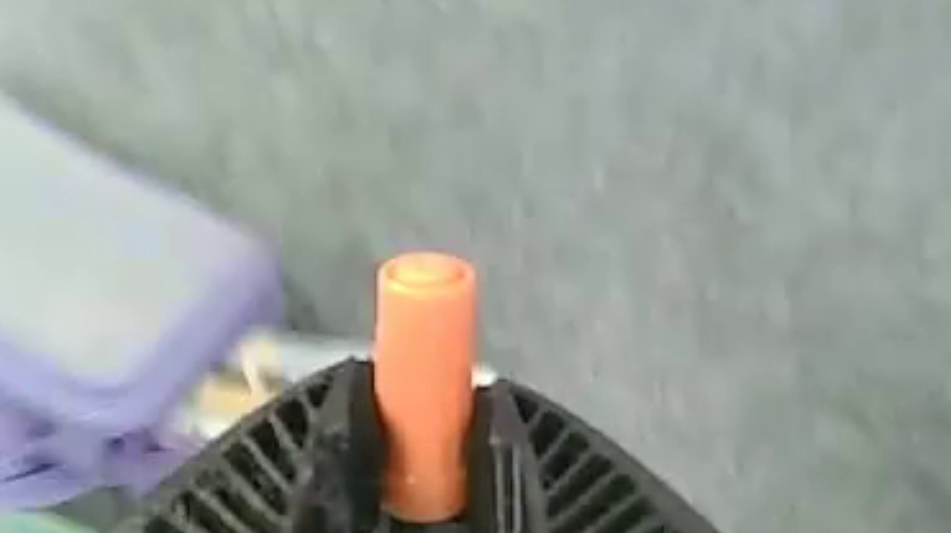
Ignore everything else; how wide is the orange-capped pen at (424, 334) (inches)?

0.4

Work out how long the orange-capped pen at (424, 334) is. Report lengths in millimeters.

30

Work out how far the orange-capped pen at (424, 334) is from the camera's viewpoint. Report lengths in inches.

4.9

